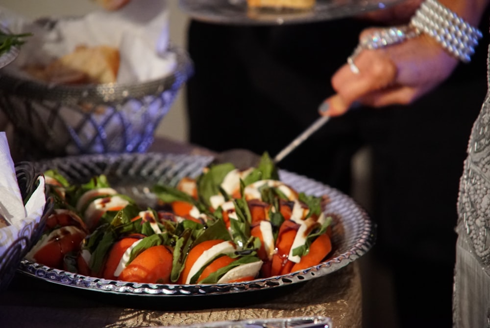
Input: For the mozzarella slice at <209, 257> and the serving utensil at <255, 158>, which is farther from the camera?
Output: serving utensil
Input: Could you work out the distance between the tomato slice at <283, 248> and the mozzarella slice at <209, 257> in m? Leave out the unit.
Output: 0.09
Input: the spot at pixel <36, 106> vs the tomato slice at <283, 248>, which is further away
Output: spot at pixel <36, 106>
Input: From this vantage point, how far off is the spot at pixel <240, 224> in m? Leave out the unit.
Output: 1.00
Input: Find the distance between the serving utensil at <255, 158> and the spot at pixel <58, 34>. Answer in m. Leave out the unit.
Output: 0.44
Input: Between the spot at pixel <58, 34> and the spot at pixel <435, 229>, which is nearer the lens?
Output: spot at pixel <58, 34>
Input: How far is the spot at pixel <36, 106> located from the spot at pixel <435, 229> in m? Leave out the unit.
Output: 0.86
